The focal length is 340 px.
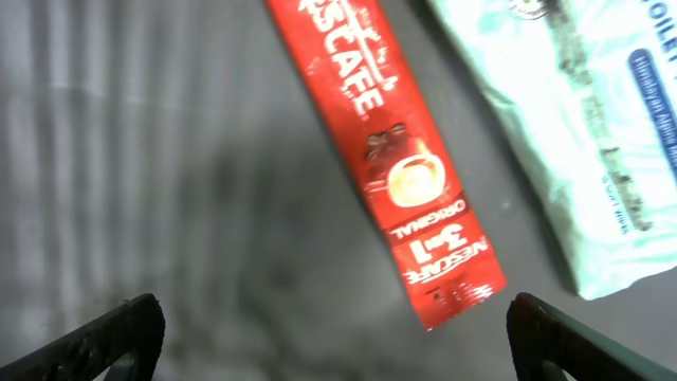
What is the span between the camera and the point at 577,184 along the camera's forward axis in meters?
0.101

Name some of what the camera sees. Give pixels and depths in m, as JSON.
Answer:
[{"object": "blue label", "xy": [656, 100], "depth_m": 0.087}]

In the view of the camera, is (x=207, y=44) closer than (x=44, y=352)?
No

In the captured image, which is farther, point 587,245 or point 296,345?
point 296,345

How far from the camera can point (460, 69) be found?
108 mm

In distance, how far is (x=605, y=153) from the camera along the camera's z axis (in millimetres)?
96

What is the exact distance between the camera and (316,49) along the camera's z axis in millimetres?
102

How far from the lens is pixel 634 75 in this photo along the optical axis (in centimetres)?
8.6

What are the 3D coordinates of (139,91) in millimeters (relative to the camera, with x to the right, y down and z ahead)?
(-64, -32, 109)

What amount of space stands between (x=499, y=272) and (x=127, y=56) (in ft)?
0.474

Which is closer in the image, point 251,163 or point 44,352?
point 44,352

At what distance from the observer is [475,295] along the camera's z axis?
4.90 inches

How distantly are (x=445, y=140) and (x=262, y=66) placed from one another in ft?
0.209

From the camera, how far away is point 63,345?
0.215ft

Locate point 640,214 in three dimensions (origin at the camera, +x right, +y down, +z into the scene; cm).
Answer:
(8.8, 0.7, 9.9)

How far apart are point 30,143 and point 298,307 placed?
106mm

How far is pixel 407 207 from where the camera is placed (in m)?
0.115

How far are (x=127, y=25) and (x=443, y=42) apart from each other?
0.098 metres
